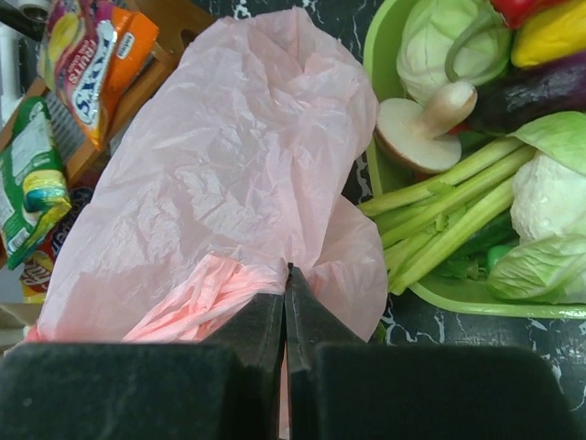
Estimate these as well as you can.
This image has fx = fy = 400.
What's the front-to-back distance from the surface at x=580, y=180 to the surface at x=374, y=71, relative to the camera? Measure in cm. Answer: 10.5 centimeters
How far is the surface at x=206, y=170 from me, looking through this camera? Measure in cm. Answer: 20.1 centimeters
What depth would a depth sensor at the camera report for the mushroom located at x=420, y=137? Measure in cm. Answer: 31.8 centimeters
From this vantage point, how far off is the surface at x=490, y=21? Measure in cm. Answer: 27.2 centimeters
